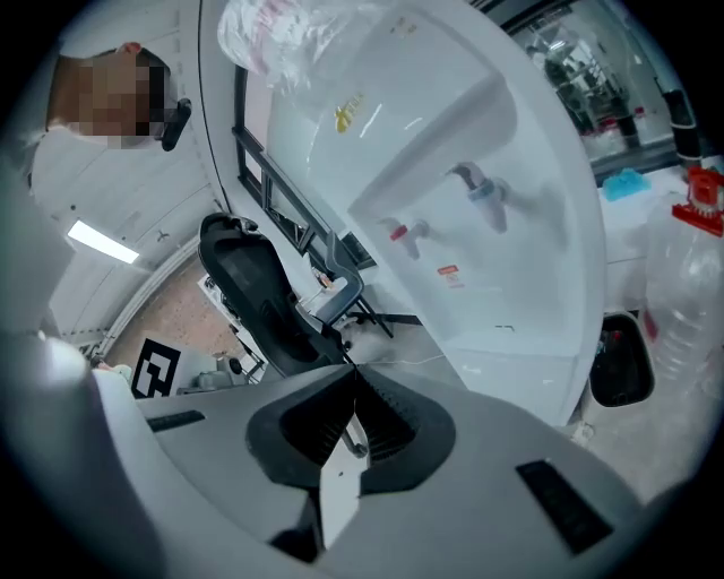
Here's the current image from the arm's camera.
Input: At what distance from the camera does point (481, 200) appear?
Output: roughly 4.5 inches
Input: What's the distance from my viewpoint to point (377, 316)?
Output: roughly 44.5 inches
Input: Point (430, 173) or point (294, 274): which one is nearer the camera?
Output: point (430, 173)
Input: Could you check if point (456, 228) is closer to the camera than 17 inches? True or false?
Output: true
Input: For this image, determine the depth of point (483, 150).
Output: roughly 4.3 inches
